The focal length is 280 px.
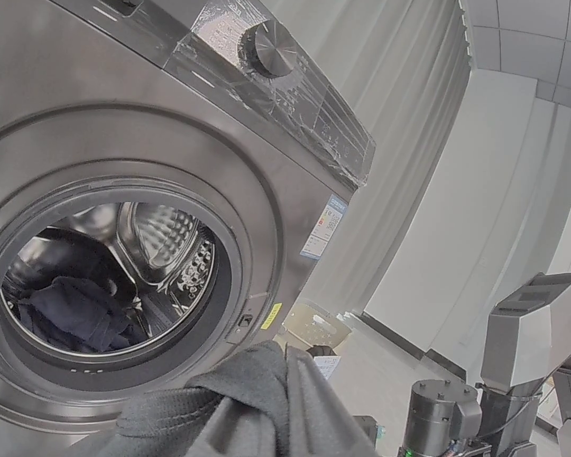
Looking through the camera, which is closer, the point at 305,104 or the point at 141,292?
the point at 305,104

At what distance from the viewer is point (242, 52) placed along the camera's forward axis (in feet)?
0.737

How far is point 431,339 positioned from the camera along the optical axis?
2185mm

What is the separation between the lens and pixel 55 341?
364 mm

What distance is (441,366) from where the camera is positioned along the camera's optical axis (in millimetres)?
2174

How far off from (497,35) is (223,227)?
3.018 m

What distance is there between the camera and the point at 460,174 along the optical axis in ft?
7.391

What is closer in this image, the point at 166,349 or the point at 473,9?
the point at 166,349

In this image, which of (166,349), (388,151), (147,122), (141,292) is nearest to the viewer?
(147,122)

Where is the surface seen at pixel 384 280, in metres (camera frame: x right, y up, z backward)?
(0.908, -0.484, -2.456)

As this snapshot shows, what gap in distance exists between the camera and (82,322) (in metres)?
0.401

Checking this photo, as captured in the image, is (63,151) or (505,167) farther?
(505,167)

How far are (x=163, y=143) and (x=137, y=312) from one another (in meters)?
0.495

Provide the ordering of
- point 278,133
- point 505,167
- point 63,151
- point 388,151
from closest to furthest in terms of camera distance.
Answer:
point 63,151 < point 278,133 < point 388,151 < point 505,167

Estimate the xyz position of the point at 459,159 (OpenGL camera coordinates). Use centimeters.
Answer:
(163.8, 61.8, -226.9)

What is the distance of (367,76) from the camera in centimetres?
116.2

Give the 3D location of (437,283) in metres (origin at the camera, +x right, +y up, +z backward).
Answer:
(1.332, -0.497, -2.233)

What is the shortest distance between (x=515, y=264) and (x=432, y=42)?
6.487 feet

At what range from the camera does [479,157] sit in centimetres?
219.0

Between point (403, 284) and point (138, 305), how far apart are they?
2.292 meters

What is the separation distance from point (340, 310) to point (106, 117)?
2.201m

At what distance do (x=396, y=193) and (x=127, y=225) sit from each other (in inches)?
72.00

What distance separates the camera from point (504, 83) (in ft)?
6.928
